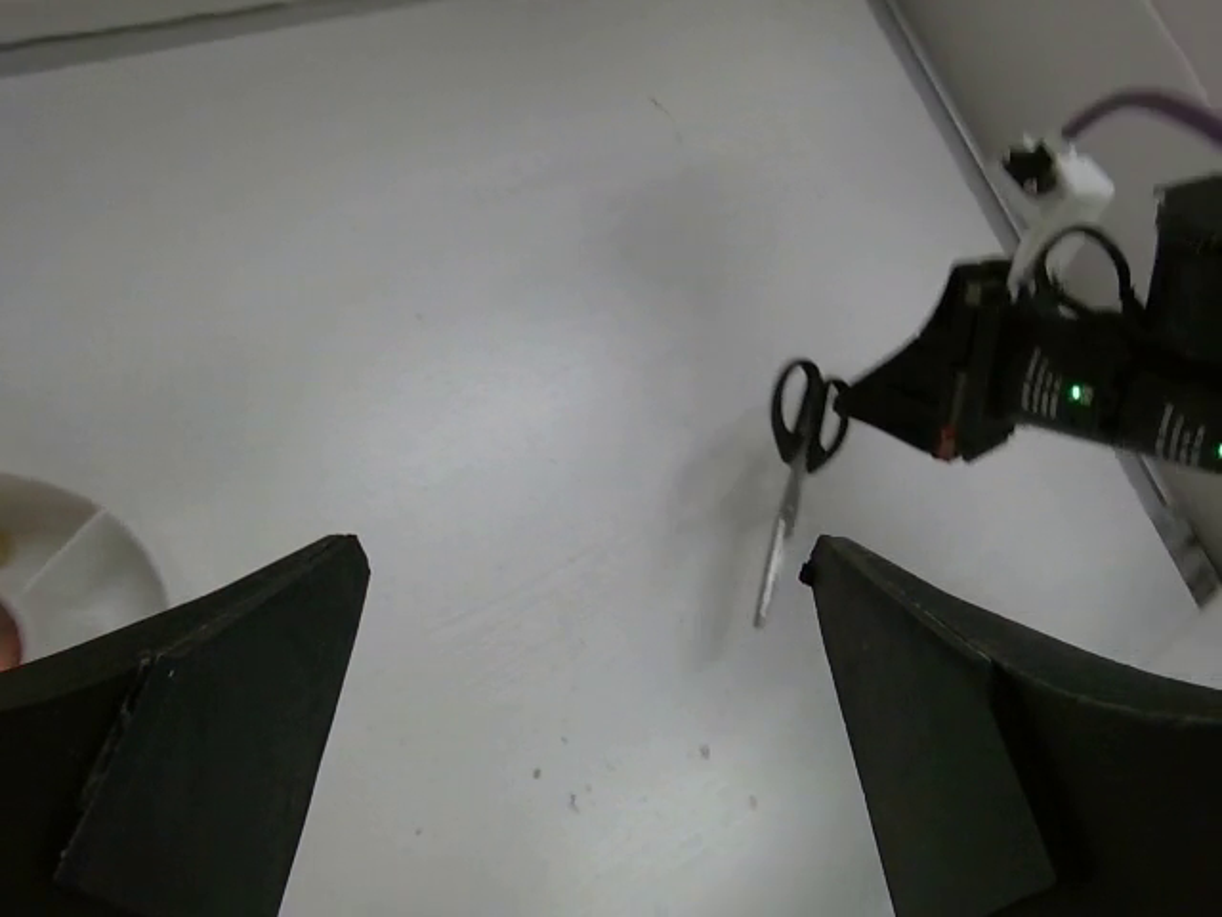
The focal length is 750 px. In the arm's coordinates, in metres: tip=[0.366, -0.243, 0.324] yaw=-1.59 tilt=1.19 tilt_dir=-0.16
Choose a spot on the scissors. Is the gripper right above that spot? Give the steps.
Scissors: at (799, 444)
Going straight down, the gripper lands at: (434, 636)
Gap right in the image ~ 0.216 m
Gap up in the image ~ 0.119 m
Image right, in the arm's axes = (cos(yaw), sin(yaw)) = (cos(-1.59), sin(-1.59)) = (-0.019, -1.000)
Image up, in the arm's axes = (-sin(yaw), cos(yaw)) = (1.000, -0.019)
Move = gap right * image right + gap up * image up = 0.216 * (-0.019, -1.000) + 0.119 * (1.000, -0.019) = (0.115, -0.218) m
New position = tip + move = (0.366, -0.243) + (0.115, -0.218) = (0.481, -0.461) m
Length of the move = sqrt(0.115**2 + (-0.218)**2) = 0.246 m
Lined up (within 0.02 m)? 0.246 >= 0.02, so no
